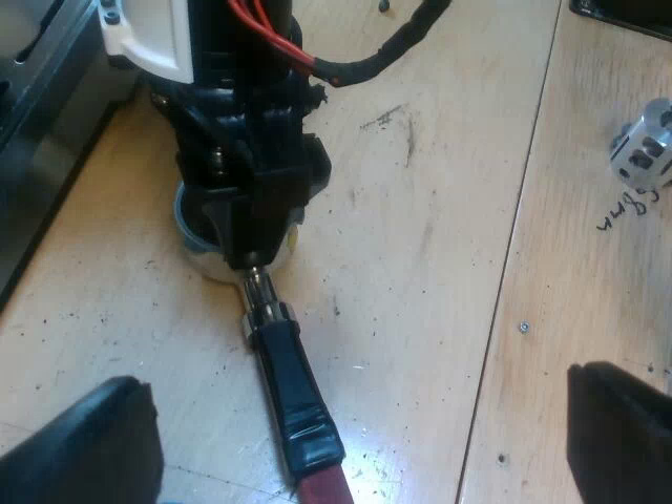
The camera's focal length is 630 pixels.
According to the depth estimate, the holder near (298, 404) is 29 cm from the camera.
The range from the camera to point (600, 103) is 42 cm.
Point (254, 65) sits 22 cm from the camera.
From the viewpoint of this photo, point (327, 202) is 36 cm away.
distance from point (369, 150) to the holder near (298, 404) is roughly 17 cm
